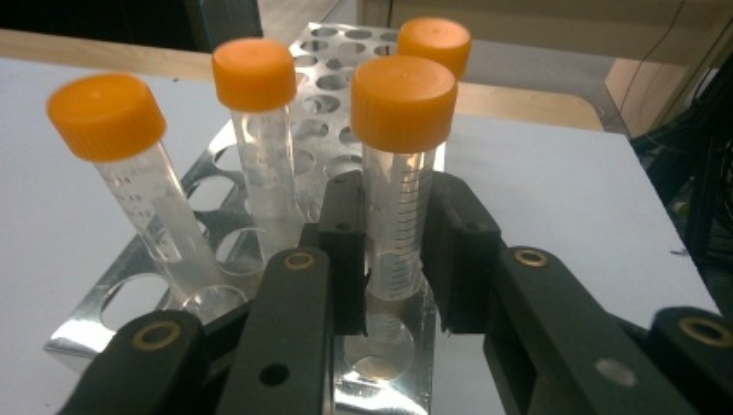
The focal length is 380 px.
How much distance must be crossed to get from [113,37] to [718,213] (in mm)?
1970

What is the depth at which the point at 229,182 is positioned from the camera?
14.3 centimetres

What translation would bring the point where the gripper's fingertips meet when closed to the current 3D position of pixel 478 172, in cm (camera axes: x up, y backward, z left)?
(3.2, -16.0, -7.2)

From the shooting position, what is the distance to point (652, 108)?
144.0 cm

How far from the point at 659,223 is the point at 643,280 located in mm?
56

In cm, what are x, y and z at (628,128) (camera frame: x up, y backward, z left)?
(33.6, -159.5, -112.2)

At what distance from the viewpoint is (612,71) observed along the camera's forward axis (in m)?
1.834

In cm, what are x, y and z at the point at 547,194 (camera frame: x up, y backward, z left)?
(0.9, -25.8, -12.5)

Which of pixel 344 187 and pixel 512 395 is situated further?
pixel 344 187

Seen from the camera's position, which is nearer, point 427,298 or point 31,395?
point 427,298

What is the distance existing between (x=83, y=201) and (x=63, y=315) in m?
0.085

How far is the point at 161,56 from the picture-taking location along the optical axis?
1.406ft

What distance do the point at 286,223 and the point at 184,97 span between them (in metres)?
0.269

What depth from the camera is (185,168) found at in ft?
0.862

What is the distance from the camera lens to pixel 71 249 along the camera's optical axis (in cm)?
21.1

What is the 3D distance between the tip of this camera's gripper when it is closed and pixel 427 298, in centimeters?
2.5

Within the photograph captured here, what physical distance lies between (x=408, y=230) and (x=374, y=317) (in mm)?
25

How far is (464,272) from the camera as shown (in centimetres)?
7.7

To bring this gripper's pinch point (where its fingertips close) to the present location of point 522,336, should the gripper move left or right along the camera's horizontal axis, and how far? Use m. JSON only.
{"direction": "right", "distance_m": 0.017}

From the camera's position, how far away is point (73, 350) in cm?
9.7

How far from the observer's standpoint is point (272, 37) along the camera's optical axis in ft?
7.048

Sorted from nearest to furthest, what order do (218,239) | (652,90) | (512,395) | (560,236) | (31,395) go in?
(512,395) < (218,239) < (31,395) < (560,236) < (652,90)

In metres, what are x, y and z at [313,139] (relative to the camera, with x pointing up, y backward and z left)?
(0.030, -0.166, 0.023)

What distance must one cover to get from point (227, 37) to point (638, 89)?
175.7 cm

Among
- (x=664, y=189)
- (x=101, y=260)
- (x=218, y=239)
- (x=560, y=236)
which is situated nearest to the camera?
(x=218, y=239)

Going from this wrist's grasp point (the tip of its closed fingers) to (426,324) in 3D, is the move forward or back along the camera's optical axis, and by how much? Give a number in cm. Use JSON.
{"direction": "back", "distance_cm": 2.1}
